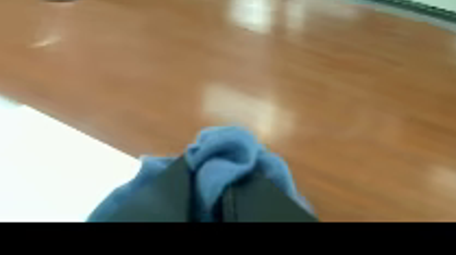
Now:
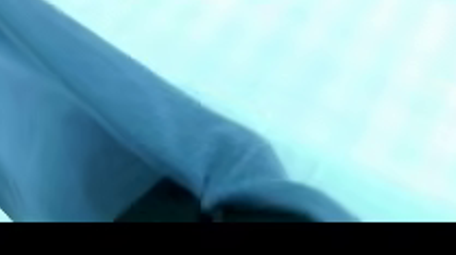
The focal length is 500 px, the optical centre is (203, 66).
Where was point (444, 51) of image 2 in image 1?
out of view
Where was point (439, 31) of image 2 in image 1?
out of view
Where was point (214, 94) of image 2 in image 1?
out of view
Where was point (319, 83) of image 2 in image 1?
out of view
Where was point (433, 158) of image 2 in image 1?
out of view
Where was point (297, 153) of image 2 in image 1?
out of view
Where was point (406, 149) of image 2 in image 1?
out of view
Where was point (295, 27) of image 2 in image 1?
out of view
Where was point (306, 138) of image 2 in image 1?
out of view
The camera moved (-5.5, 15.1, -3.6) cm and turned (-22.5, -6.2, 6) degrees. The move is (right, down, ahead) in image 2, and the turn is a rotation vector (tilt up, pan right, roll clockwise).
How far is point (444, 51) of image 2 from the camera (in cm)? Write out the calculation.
Match in image 1: out of view, so can't triangulate
Depth by eye ≈ 71.4 cm
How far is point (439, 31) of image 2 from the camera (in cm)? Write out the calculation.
Match in image 1: out of view, so can't triangulate
Depth by eye ≈ 73.0 cm
